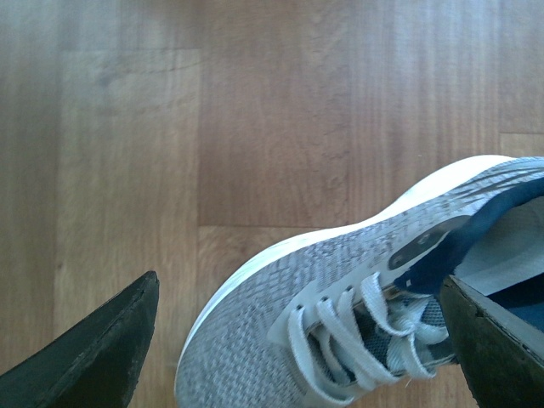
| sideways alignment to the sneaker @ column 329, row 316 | 1.8 cm to the right |
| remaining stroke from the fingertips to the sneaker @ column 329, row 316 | 3.2 cm |
